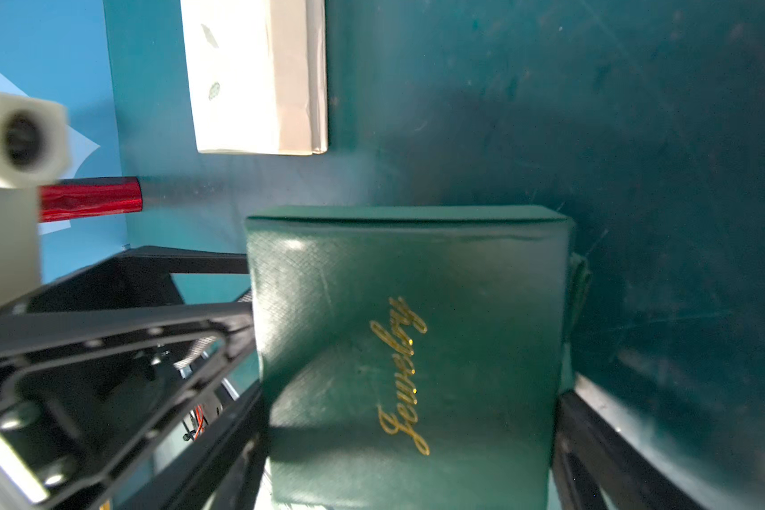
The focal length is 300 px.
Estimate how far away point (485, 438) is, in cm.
7.8
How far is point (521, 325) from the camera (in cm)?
7.2
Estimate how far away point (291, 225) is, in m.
0.073
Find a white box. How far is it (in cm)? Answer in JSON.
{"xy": [252, 16], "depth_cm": 13.5}
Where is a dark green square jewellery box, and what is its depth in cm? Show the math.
Position in the image: (410, 305)
Opposite edges: (261, 357), (562, 357)
Size in pixels = 562 - 261 = 301 px
Physical size ≈ 7.6 cm
Depth = focal length · physical size / size in pixels = 300 · 7.6 / 301 = 7.6 cm
